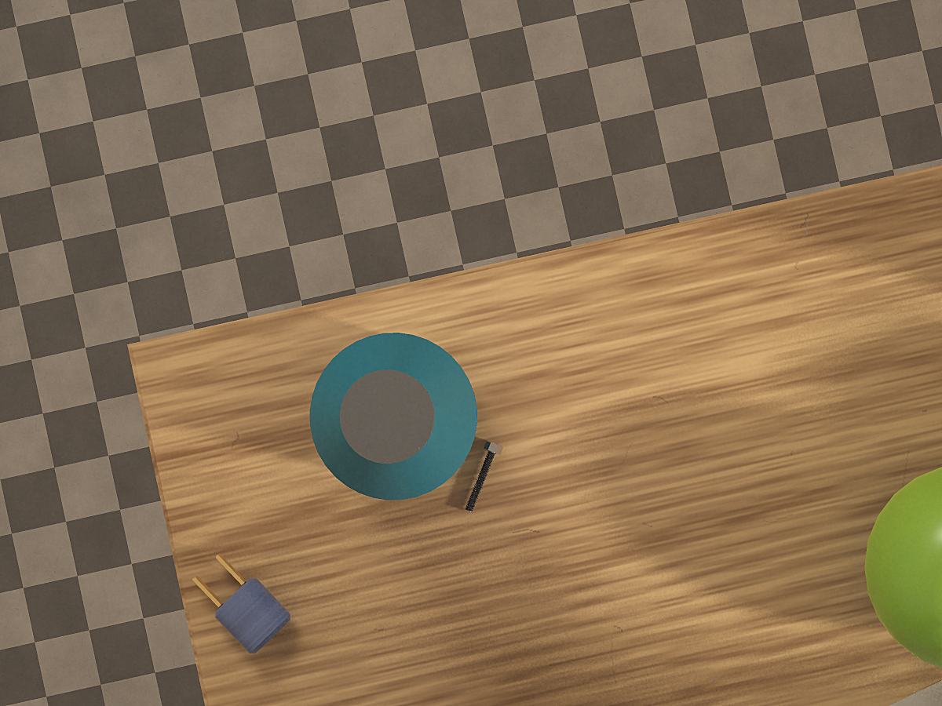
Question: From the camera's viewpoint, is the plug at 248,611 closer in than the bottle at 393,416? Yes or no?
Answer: No.

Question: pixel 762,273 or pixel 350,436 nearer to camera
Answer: Pixel 350,436.

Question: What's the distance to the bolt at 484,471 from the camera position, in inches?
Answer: Approximately 29.0 inches.

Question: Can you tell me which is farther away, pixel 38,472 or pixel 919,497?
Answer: Pixel 38,472.

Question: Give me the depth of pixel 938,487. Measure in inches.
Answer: Approximately 27.1 inches.

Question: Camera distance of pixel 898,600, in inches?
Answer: Approximately 26.9 inches.

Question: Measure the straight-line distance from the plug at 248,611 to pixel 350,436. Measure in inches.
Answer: Approximately 6.5 inches.

